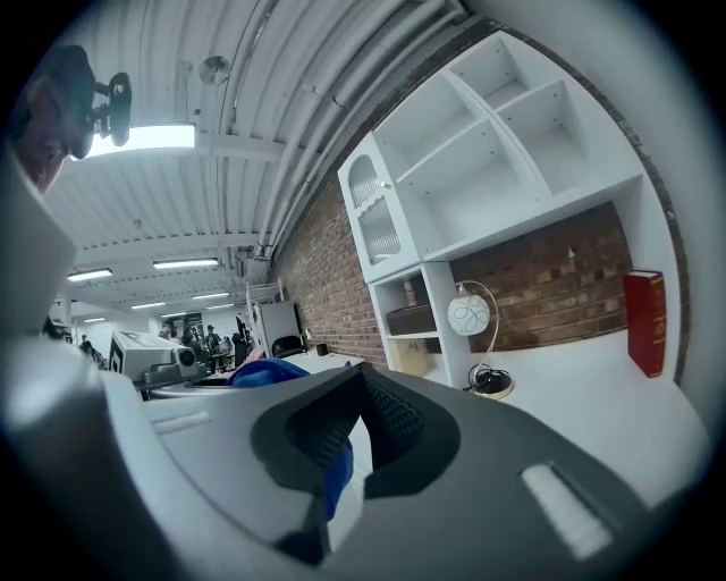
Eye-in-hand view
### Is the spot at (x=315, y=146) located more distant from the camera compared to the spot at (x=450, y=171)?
yes

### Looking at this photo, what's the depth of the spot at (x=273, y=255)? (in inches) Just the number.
133.0

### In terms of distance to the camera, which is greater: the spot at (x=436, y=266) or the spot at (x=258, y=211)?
spot at (x=258, y=211)

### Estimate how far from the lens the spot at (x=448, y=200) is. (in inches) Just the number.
26.9

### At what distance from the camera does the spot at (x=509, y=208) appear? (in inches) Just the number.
19.8

